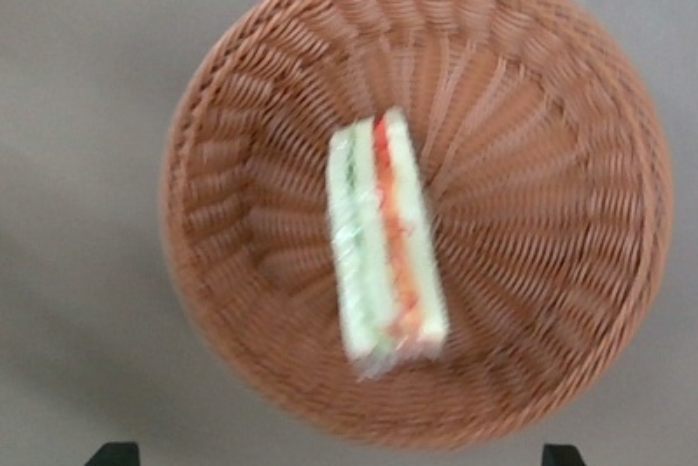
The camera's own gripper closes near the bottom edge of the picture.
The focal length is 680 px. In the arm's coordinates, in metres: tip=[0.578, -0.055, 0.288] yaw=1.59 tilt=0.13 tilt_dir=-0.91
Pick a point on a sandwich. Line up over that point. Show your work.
Sandwich: pixel (383, 253)
Going straight down, the gripper lands at: (408, 250)
Offset right in the picture ≈ -0.012 m
Offset up in the picture ≈ -0.001 m
Picture right, in the arm's axes = (cos(yaw), sin(yaw)) = (cos(1.59), sin(1.59)) = (-0.019, 1.000)
Picture up, in the arm's axes = (-sin(yaw), cos(yaw)) = (-1.000, -0.019)
Move = offset right × picture right + offset up × picture up = -0.012 × (-0.019, 1.000) + (-0.001) × (-1.000, -0.019) = (0.001, -0.012) m
Goal = tip + move = (0.578, -0.055) + (0.001, -0.012) = (0.579, -0.067) m
Length of the move = √(0.001² + (-0.012)²) = 0.012 m
Lined up already (within 0.02 m)? 0.012 < 0.02, so yes
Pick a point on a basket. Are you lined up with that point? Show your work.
Basket: pixel (567, 156)
Going straight down, the gripper lands at: (408, 250)
Offset right in the picture ≈ 0.091 m
Offset up in the picture ≈ 0.037 m
Picture right, in the arm's axes = (cos(yaw), sin(yaw)) = (cos(1.59), sin(1.59)) = (-0.019, 1.000)
Picture up, in the arm's axes = (-sin(yaw), cos(yaw)) = (-1.000, -0.019)
Move = offset right × picture right + offset up × picture up = 0.091 × (-0.019, 1.000) + 0.037 × (-1.000, -0.019) = (-0.039, 0.090) m
Goal = tip + move = (0.578, -0.055) + (-0.039, 0.090) = (0.539, 0.035) m
Length of the move = √((-0.039)² + 0.090²) = 0.098 m
Lined up (within 0.02 m)? 0.098 ≥ 0.02, so no
